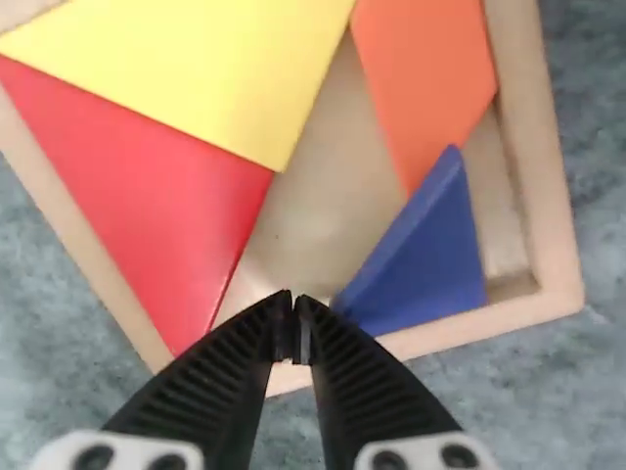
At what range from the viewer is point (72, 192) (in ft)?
0.352

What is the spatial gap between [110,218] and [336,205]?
0.057 meters

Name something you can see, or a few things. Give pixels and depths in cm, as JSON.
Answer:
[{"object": "red triangle", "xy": [148, 206], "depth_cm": 10.8}, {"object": "blue triangle", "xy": [425, 258], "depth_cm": 10.5}, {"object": "yellow triangle", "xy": [197, 69], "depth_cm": 9.5}]

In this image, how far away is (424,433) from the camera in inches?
3.18

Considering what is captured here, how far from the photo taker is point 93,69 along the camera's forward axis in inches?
3.77

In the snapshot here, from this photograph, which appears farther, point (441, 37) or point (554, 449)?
point (554, 449)

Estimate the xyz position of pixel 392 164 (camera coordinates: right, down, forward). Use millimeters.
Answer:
(17, -18, 109)

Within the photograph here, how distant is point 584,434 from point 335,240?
10.8cm

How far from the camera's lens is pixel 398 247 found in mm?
102

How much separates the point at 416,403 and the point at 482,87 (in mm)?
67

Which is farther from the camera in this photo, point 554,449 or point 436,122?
point 554,449

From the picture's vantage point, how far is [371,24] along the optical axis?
0.090m

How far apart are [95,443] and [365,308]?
2.55 inches

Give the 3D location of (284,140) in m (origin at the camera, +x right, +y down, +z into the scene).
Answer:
(-0.009, -0.022, 0.100)

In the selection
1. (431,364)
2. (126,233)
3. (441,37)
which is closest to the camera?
(441,37)

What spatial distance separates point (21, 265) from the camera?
0.129m

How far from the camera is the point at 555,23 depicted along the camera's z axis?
0.319 ft

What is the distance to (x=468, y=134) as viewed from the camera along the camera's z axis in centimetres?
9.8
